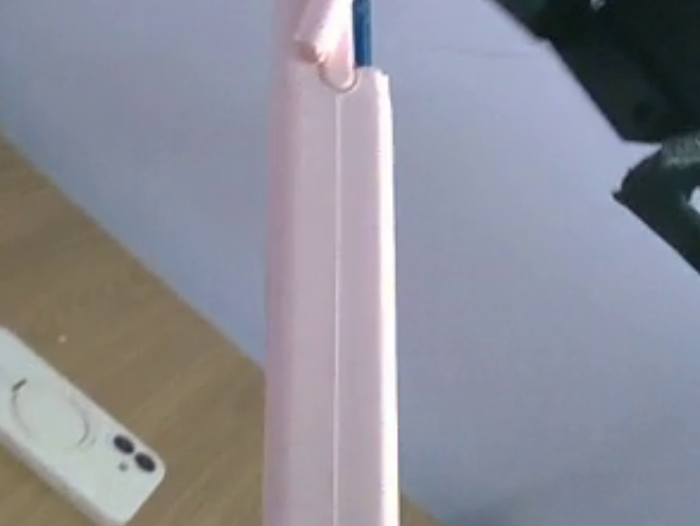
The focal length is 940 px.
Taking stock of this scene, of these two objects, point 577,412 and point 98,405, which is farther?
point 577,412

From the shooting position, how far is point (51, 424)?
22.22 inches

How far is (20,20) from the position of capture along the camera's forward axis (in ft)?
2.757

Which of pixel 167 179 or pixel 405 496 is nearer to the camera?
pixel 405 496

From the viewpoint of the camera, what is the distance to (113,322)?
2.326ft

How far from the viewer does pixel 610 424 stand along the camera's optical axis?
799 millimetres

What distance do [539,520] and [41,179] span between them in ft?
1.744

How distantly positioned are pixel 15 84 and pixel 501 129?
44.5cm

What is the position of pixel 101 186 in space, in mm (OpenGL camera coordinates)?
(-230, 70, -859)

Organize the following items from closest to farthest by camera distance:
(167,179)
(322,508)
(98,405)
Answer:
(322,508) < (98,405) < (167,179)

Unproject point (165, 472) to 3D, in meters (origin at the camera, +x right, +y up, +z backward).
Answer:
(-0.120, -0.136, -0.600)

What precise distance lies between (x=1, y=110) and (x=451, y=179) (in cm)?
42.5

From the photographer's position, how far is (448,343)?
81.5cm

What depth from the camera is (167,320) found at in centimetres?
75.9

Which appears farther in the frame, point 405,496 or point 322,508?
point 405,496

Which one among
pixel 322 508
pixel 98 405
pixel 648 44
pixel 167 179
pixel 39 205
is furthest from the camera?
pixel 167 179

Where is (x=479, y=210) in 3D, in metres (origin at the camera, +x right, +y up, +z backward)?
(0.107, 0.043, -0.781)

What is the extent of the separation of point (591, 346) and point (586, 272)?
6.4 cm

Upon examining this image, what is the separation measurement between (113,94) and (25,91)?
90 millimetres

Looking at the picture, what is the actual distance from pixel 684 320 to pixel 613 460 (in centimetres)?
13.9

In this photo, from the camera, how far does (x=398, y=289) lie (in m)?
0.813

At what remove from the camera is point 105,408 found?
0.628 m

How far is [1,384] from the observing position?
0.562 metres
